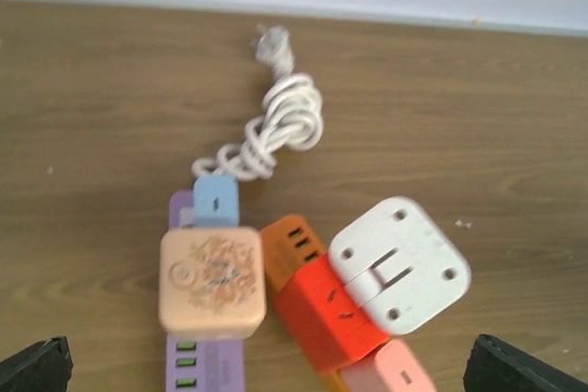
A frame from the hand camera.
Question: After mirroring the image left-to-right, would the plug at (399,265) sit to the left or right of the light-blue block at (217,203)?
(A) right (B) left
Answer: B

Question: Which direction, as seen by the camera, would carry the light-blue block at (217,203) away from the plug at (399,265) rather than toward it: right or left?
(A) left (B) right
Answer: A

